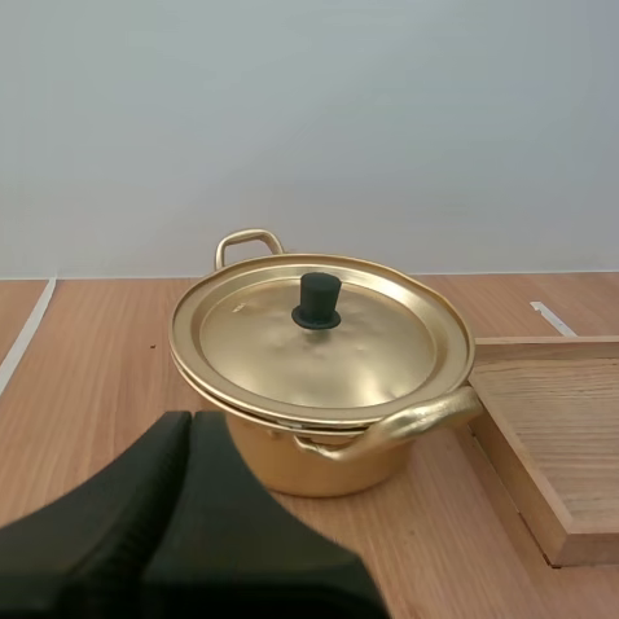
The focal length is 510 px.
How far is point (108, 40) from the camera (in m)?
0.383
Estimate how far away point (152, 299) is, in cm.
45.7
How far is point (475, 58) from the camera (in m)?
0.403
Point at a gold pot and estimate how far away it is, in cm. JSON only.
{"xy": [333, 359], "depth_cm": 25.6}
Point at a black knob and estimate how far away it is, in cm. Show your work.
Location: (315, 314)
Edges: (316, 329), (318, 272)
Size in pixels = √((318 − 316)² + (329 − 272)²) = 57 px
True size ≈ 3.2 cm
Distance = focal length × true size / size in pixels = 510 × 3.2 / 57 = 28.6 cm
